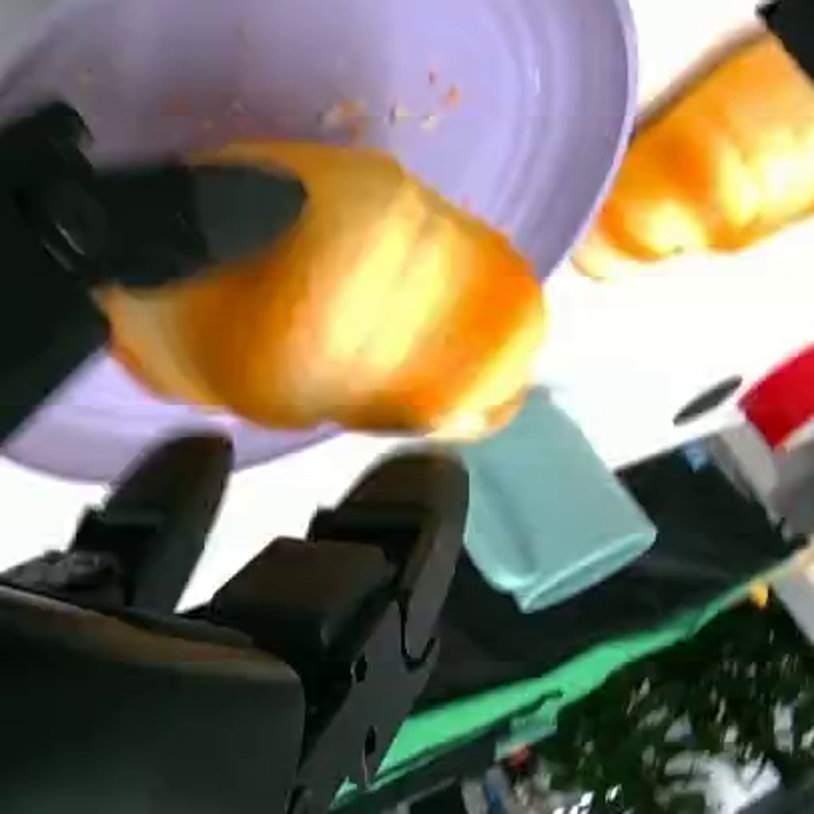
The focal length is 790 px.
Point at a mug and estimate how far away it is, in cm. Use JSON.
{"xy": [546, 518], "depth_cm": 38.7}
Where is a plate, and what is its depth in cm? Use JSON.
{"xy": [478, 67], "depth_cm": 19.4}
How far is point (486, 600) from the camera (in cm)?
83.5
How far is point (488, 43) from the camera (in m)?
0.187
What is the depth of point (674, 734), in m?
3.451
